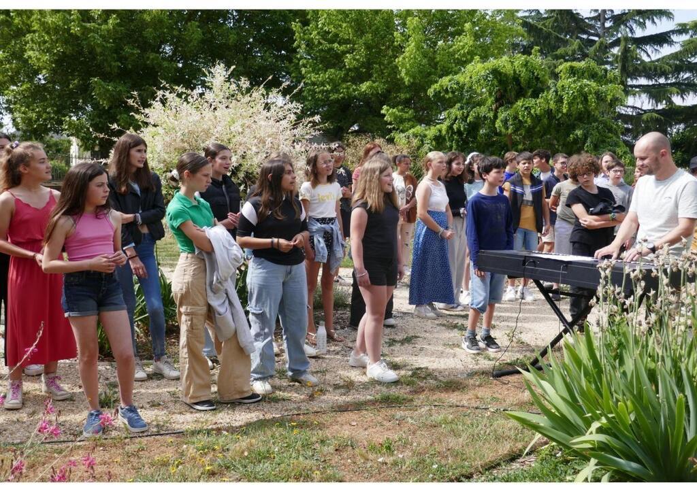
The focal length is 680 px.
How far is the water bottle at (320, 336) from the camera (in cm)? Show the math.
Edge pixels: (321, 321), (321, 354)
Real span: about 33.4 cm
Span in pixels = 354 - 321 = 33 px
Depth = focal length * real span / span in pixels = 680 * 33.4 / 33 = 688.2 cm
